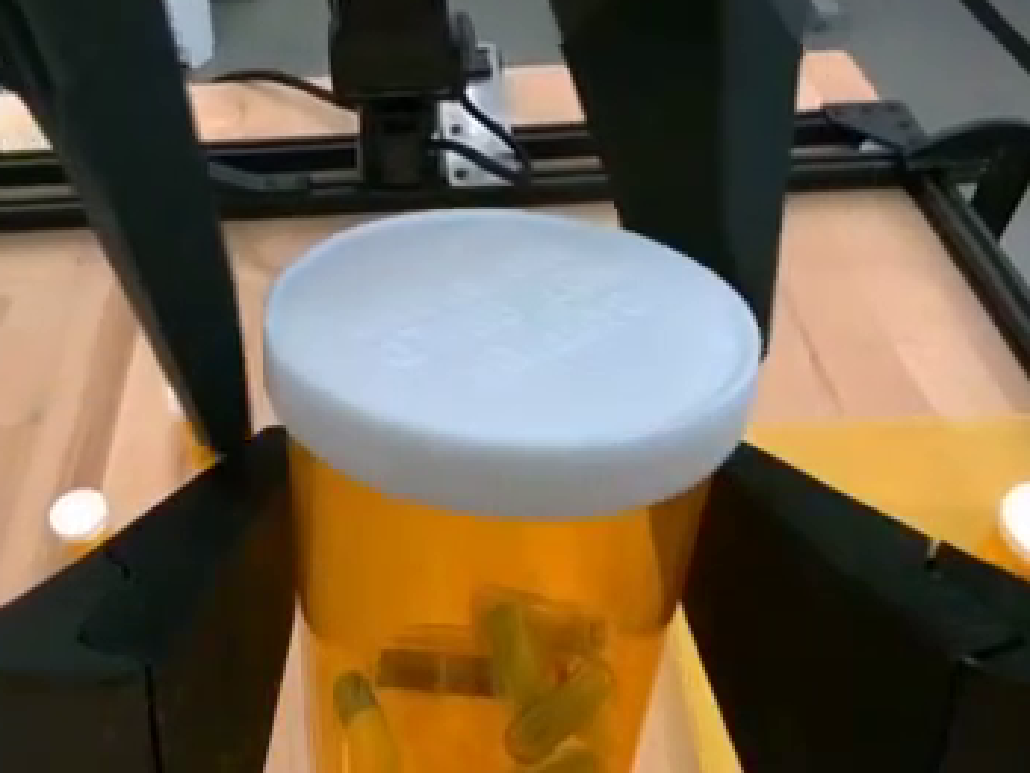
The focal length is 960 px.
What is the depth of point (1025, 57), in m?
2.342
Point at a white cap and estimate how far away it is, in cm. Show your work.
Pixel: (515, 355)
Edge pixels: (265, 329), (750, 399)
Span in the image = sqrt((750 - 265)^2 + (399 - 329)^2) = 490 px
Physical span ≈ 4.1 cm
Depth = focal length * physical span / span in the image = 960 * 4.1 / 490 = 8.0 cm
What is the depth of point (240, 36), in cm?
258.1
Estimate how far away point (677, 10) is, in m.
0.109
